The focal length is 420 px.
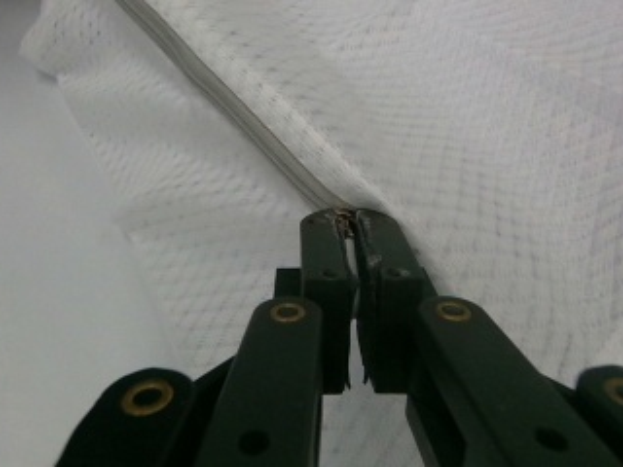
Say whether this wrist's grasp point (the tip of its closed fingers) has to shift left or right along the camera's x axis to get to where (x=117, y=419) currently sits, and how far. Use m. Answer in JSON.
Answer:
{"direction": "left", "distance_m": 0.035}

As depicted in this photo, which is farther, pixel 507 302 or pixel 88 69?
pixel 88 69

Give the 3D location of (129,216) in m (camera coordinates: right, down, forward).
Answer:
(-0.075, -0.007, 0.175)

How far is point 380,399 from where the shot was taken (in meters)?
0.110

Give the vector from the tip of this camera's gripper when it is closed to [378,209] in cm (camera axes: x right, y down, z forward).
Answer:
(0.5, -1.2, -0.9)

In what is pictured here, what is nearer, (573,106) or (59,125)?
(573,106)

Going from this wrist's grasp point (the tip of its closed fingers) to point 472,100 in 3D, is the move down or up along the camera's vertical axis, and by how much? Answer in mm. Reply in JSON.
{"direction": "up", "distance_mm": 54}

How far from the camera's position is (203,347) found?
137mm

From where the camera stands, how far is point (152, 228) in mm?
170

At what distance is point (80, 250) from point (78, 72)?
99 millimetres

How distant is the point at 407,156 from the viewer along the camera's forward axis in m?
0.144

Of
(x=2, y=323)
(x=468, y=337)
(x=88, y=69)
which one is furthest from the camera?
(x=88, y=69)

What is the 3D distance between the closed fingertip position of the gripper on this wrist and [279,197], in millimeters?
44

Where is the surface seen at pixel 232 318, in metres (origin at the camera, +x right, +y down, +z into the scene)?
(-0.026, 0.028, 0.139)

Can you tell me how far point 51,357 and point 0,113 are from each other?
151 millimetres

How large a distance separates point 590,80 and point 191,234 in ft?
0.494

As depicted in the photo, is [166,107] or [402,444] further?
[166,107]

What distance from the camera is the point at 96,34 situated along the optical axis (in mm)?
205

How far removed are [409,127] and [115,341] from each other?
0.442 feet

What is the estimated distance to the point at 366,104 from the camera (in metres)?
0.159

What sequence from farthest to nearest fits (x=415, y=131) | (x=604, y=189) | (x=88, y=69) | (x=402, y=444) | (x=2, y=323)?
(x=88, y=69)
(x=2, y=323)
(x=415, y=131)
(x=604, y=189)
(x=402, y=444)

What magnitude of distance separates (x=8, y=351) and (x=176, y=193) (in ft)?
0.312

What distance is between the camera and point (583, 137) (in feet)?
0.437

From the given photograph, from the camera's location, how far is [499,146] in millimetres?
141

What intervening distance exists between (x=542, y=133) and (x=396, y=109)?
0.050m

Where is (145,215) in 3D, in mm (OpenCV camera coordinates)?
(-67, -7, 172)

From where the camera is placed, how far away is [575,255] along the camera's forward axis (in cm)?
12.2
